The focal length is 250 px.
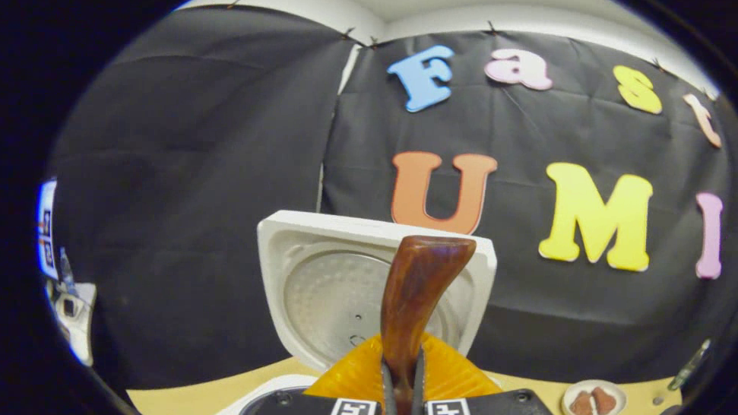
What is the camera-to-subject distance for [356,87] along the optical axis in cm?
85.7

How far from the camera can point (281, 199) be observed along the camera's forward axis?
741 millimetres

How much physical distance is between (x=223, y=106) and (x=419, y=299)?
80.7cm

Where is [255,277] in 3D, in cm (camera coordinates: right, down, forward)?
(-36.1, 23.3, 67.7)

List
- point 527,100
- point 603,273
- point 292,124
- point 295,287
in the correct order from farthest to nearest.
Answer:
1. point 292,124
2. point 527,100
3. point 603,273
4. point 295,287

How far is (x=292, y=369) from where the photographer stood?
1.388 feet

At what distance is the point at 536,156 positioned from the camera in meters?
0.546

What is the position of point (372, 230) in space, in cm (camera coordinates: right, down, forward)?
(0.3, 1.9, 17.6)

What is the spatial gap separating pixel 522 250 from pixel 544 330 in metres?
0.259

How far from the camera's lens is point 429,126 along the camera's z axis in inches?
28.00

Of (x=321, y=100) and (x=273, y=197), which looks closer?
(x=273, y=197)

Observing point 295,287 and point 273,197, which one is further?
point 273,197

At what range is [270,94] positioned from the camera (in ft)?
2.264

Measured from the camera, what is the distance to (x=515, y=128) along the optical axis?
584 millimetres

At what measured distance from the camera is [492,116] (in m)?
0.622

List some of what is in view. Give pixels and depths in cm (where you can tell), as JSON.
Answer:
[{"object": "small dish", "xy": [593, 401]}, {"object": "brown wooden spoon", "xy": [416, 293], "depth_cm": 8.3}, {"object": "open lid", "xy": [322, 293], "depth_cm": 21.2}]

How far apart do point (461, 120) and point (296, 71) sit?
612 millimetres

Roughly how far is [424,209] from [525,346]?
0.528 metres
